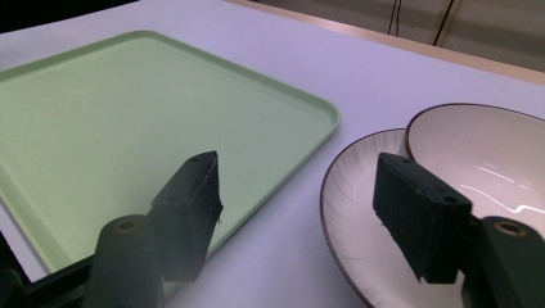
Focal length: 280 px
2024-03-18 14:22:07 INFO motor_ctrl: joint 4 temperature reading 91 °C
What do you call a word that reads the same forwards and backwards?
A palindrome

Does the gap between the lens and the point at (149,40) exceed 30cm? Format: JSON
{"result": true}

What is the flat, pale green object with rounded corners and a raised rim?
A tray

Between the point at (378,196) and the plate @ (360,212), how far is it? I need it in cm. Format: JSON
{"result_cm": 11.9}

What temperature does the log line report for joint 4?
91 °C

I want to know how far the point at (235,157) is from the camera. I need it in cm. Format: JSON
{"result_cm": 25.2}

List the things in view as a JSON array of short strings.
["green tray", "plate", "bowl", "gripper fingers", "table"]

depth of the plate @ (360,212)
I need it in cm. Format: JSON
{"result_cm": 20.7}

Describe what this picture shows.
A gripper with two dark fingers is over a pale table, with a green tray on the left and a dark-rimmed bowl resting on a plate on the right.

